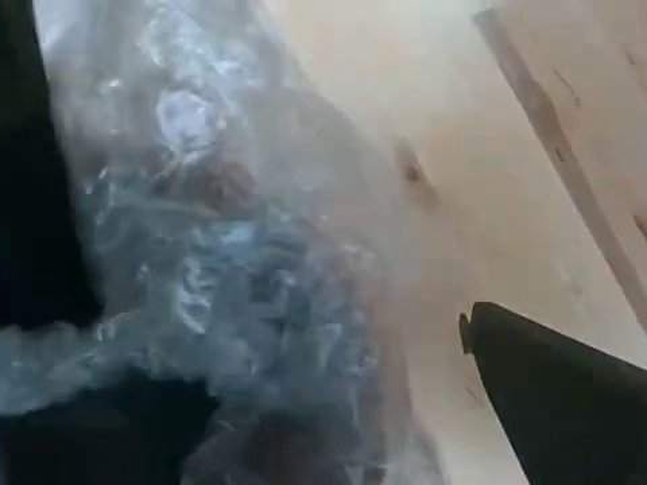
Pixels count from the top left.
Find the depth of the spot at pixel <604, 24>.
approximately 18.3 cm

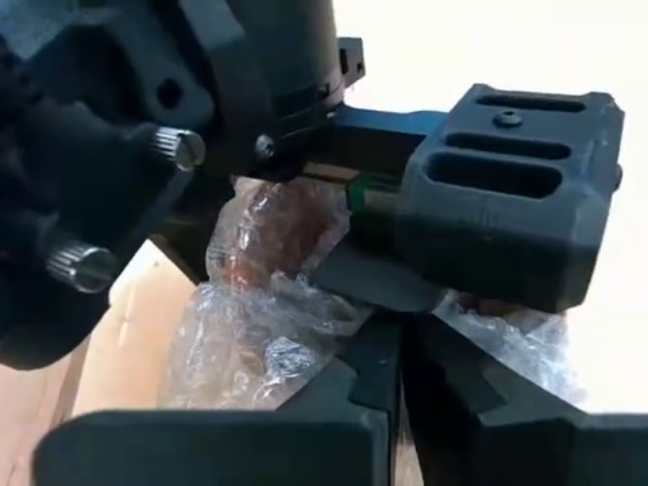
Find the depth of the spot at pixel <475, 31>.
approximately 27.2 cm

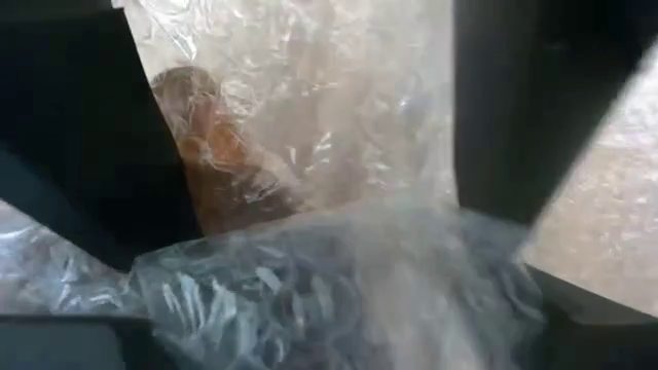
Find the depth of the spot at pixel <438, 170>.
approximately 15.9 cm

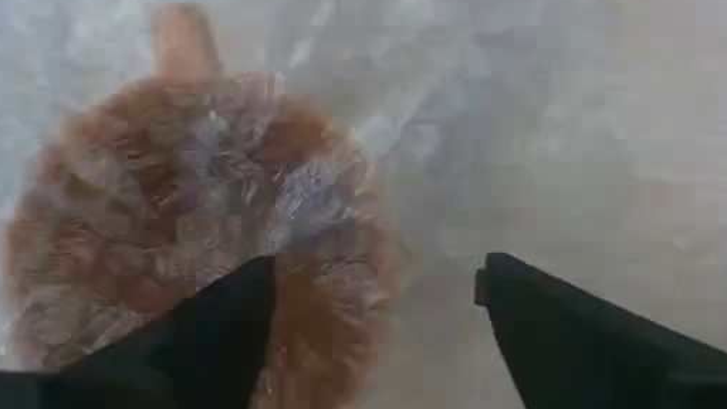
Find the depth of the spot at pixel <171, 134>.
approximately 12.0 cm

